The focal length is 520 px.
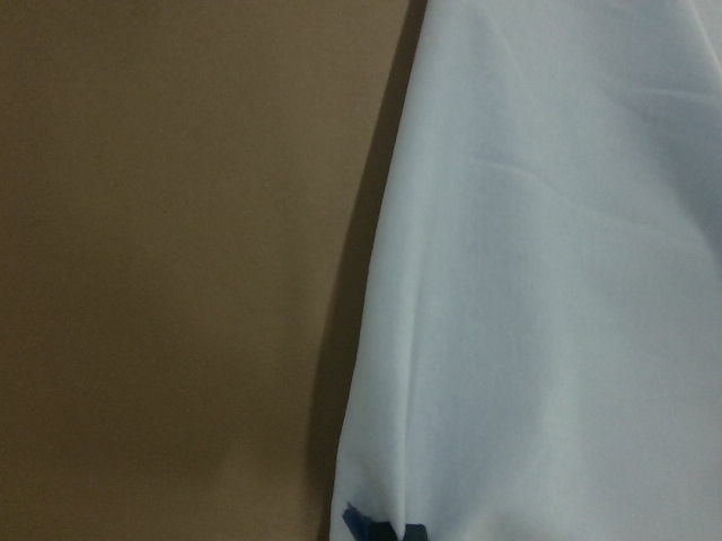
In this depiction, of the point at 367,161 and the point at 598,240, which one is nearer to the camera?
the point at 367,161

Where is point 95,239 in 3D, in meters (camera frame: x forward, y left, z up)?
(0.150, 0.076, 0.010)

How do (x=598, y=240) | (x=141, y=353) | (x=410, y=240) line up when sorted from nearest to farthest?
(x=141, y=353), (x=410, y=240), (x=598, y=240)

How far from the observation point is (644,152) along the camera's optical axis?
21.9 cm

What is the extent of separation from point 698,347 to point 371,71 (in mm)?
176

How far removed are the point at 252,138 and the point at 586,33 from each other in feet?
0.47

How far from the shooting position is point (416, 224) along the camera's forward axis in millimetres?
180

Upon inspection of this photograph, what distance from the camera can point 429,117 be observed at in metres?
0.19

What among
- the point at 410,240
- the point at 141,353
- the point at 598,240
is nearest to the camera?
the point at 141,353

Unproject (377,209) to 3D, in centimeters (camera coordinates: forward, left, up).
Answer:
(17.9, -0.5, 2.2)

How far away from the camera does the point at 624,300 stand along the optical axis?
0.21 metres

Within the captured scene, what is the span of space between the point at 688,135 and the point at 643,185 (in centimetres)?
3.6

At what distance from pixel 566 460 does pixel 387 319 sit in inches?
3.46

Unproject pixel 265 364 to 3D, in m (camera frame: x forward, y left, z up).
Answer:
(0.163, 0.030, -0.028)

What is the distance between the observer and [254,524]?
6.22 inches

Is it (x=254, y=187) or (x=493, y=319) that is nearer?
(x=254, y=187)

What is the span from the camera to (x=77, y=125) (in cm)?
15.1

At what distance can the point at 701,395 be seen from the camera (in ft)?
0.72

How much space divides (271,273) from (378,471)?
0.225 ft

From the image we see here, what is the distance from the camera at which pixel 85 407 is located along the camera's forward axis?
146 mm

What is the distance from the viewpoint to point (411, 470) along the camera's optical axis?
0.17 meters

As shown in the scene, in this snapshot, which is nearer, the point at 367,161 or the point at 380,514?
the point at 380,514

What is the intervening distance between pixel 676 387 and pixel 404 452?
0.13 metres
